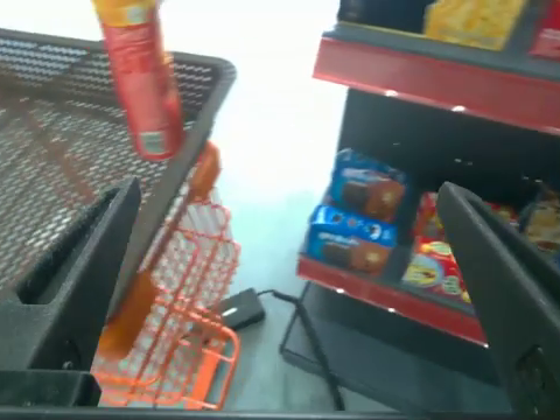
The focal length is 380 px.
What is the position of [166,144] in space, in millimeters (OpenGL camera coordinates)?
(-125, 72, -412)

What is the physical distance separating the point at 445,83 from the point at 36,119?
0.483m

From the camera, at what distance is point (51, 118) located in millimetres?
480

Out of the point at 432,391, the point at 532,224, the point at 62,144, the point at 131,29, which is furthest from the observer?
the point at 432,391

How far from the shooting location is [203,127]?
14.69 inches

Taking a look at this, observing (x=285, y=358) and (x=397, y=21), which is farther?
(x=285, y=358)

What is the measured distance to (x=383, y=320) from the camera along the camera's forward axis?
972 millimetres

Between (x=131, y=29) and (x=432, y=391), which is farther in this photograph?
(x=432, y=391)

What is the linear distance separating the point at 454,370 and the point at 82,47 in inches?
38.59

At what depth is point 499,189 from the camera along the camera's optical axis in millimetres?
646

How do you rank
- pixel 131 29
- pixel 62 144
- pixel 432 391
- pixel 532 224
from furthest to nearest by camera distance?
pixel 432 391 > pixel 532 224 > pixel 62 144 > pixel 131 29

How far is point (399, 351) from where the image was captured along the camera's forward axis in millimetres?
928

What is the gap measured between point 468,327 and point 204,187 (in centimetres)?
48.0

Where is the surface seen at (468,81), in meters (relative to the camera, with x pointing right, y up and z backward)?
(0.168, 0.115, -0.351)

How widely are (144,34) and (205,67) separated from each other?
4.67 inches

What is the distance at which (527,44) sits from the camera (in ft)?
1.173

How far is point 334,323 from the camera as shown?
0.952m

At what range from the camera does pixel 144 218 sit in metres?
0.301

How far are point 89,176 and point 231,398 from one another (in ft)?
2.190

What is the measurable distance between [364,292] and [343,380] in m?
0.357

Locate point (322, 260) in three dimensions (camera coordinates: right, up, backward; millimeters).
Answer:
(70, -85, -649)

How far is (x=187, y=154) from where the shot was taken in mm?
351

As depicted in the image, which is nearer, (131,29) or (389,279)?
(131,29)
